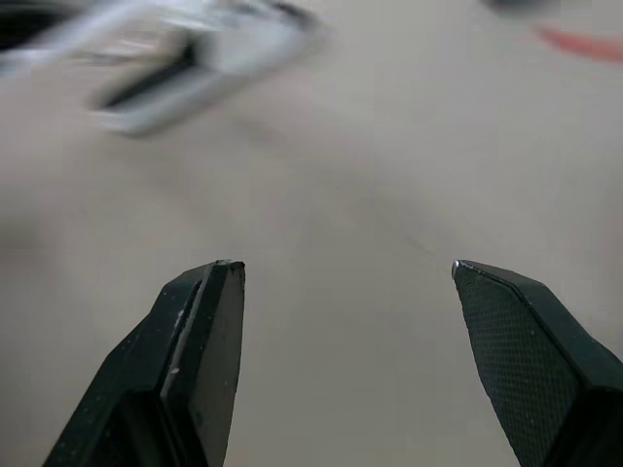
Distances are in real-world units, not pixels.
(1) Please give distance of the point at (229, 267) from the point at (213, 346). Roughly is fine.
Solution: 21mm.
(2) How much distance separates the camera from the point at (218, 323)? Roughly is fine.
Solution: 70mm.
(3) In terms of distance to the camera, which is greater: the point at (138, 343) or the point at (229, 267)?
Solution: The point at (229, 267).
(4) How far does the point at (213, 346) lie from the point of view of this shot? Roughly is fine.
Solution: 67mm.
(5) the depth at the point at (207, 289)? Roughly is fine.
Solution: 74mm.
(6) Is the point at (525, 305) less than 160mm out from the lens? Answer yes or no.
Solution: Yes.
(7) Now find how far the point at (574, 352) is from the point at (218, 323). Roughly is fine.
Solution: 61mm.
